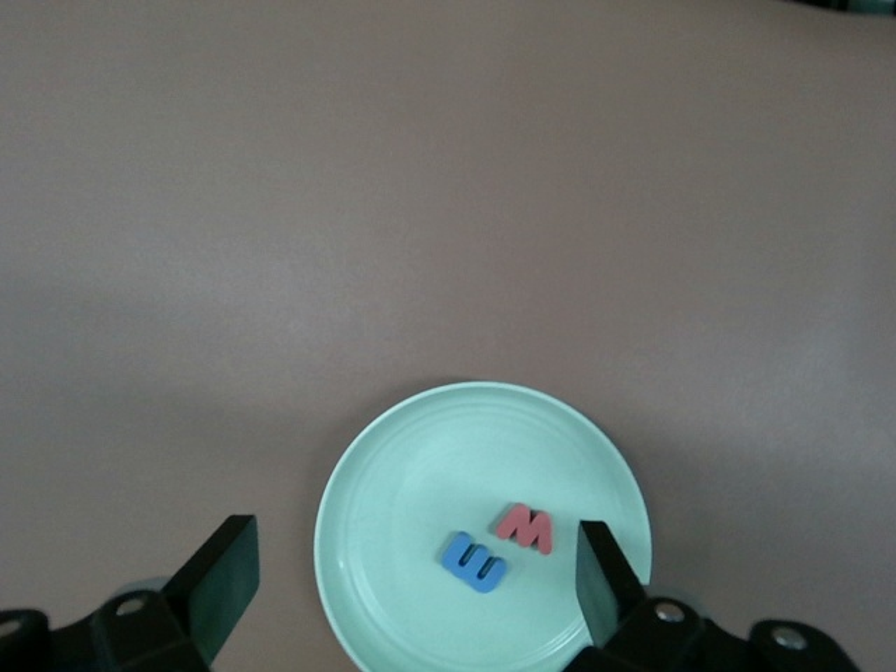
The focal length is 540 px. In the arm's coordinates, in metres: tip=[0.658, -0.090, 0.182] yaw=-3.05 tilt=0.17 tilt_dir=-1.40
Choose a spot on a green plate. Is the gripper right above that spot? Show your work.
Green plate: pixel (443, 462)
Going straight down, the gripper lands at: (441, 463)
Gap right in the image ≈ 0.001 m
Gap up in the image ≈ 0.001 m
Image right, in the arm's axes = (cos(yaw), sin(yaw)) = (cos(-3.05), sin(-3.05)) = (-0.996, -0.091)
Image up, in the arm's axes = (-sin(yaw), cos(yaw)) = (0.091, -0.996)
Move = gap right · image right + gap up · image up = 0.001 · (-0.996, -0.091) + 0.001 · (0.091, -0.996) = (-0.001, -0.001) m
Goal = tip + move = (0.658, -0.090) + (-0.001, -0.001) = (0.657, -0.091) m
Distance to move = √((-0.001)² + (-0.001)²) = 0.001 m
Lined up (within 0.02 m)? 0.001 < 0.02, so yes
